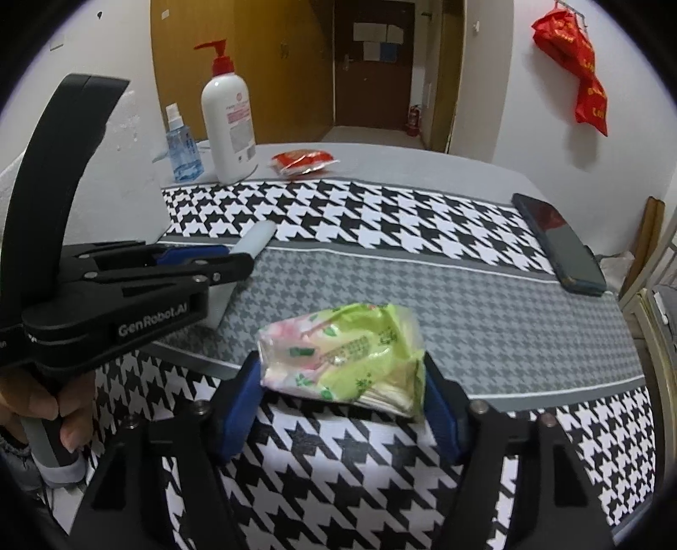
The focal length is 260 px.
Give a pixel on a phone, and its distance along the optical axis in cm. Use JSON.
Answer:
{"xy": [559, 243], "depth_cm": 20.0}

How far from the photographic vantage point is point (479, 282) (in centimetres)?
17.8

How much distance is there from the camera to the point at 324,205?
0.816 ft

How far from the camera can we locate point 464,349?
14.2 centimetres

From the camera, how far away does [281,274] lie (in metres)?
0.185

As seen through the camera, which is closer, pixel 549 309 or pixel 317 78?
pixel 549 309

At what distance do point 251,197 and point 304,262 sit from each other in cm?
13.2

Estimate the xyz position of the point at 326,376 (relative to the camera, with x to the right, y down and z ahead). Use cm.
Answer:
(-0.5, 3.4, 9.7)

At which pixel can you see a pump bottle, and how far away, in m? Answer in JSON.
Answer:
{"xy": [229, 123], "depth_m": 0.239}

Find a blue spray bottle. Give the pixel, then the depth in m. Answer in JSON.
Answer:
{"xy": [180, 146], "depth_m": 0.290}

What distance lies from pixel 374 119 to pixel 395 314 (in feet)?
12.489

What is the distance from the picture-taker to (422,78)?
2.448m

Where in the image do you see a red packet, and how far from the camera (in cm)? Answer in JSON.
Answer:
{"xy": [303, 161], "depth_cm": 28.0}

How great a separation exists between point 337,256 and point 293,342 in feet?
0.346

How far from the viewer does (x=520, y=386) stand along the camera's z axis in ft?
0.397

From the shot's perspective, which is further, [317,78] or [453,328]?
[317,78]

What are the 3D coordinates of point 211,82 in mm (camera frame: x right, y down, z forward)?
(-147, -238, 201)

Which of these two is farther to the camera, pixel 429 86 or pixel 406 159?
pixel 429 86

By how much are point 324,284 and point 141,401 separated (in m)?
0.148

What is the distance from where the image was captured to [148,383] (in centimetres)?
12.3

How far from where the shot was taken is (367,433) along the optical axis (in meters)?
0.112
